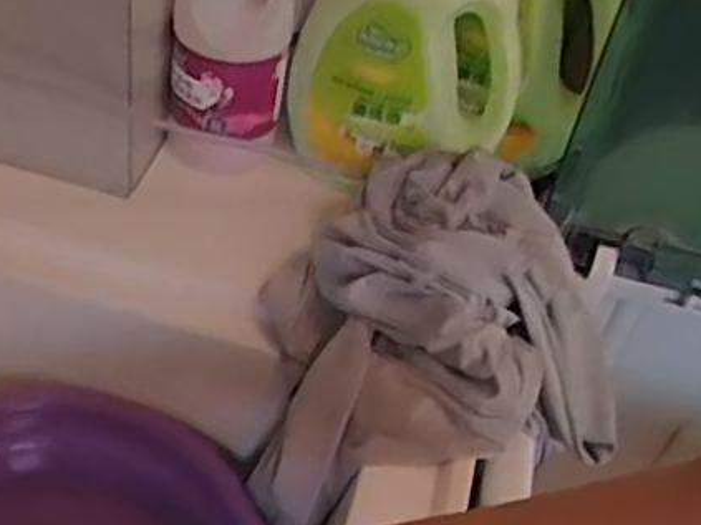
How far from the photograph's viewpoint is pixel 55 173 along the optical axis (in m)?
0.83

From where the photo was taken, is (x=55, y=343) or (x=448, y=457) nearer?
(x=448, y=457)

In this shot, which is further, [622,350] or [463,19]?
[622,350]

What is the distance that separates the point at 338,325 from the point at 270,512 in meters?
0.15

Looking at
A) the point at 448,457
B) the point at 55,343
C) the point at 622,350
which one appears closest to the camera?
the point at 448,457

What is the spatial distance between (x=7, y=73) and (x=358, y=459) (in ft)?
1.32

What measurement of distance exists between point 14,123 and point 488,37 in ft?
1.27

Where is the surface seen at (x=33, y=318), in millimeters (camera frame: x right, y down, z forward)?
(-252, 45, 775)

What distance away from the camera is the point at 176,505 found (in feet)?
2.59

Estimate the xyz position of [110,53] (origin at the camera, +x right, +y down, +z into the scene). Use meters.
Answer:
(-0.179, -0.156, 0.735)

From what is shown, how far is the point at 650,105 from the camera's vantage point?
34.08 inches

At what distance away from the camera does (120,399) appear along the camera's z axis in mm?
796

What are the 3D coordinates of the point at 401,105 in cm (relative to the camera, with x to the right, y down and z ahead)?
(3.9, -12.3, 79.9)

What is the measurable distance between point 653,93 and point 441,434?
0.34 m

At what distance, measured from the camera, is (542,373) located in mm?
740

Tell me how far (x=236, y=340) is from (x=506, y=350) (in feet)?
0.66

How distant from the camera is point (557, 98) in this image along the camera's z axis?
942 millimetres

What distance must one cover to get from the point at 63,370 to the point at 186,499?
145 mm

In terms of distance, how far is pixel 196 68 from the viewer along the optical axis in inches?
31.27

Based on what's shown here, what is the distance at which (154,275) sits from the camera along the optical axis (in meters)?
0.78

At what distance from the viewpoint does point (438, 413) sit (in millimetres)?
711

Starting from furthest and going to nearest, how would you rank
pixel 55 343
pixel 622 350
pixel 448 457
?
pixel 622 350, pixel 55 343, pixel 448 457

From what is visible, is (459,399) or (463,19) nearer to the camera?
(459,399)
